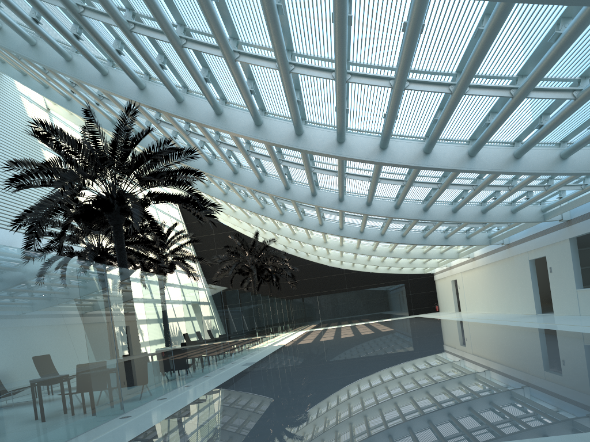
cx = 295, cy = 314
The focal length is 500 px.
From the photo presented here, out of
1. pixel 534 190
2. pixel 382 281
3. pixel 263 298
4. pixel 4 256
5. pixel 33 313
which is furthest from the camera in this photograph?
pixel 382 281

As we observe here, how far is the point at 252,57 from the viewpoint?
8417 mm

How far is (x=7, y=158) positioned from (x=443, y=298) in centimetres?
3022

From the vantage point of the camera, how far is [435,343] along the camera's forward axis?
47.7 feet

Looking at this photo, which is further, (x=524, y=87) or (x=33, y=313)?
(x=524, y=87)

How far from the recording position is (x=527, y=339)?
12.2 m

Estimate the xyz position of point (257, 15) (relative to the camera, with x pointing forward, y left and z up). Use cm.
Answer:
(747, 56, 445)

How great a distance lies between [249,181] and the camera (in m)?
17.5

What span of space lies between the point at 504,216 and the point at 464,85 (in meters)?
10.1

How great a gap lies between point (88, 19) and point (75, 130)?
20216 millimetres

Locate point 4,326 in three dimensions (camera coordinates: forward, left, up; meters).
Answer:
(5.99, 3.47, -0.14)

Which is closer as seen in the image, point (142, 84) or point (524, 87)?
point (524, 87)

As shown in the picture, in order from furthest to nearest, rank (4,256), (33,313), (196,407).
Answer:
(196,407), (33,313), (4,256)

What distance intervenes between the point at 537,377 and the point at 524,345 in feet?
14.5

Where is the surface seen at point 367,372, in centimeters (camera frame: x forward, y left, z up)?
(1018, -147, -118)

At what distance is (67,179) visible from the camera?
33.9 feet

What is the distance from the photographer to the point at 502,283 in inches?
963

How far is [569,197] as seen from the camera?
14.6 m

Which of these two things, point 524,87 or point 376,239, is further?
point 376,239

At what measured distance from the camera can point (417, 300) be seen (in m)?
41.4

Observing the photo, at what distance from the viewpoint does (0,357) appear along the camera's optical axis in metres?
5.86

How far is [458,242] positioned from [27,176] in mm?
17816

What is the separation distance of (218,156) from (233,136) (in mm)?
5039
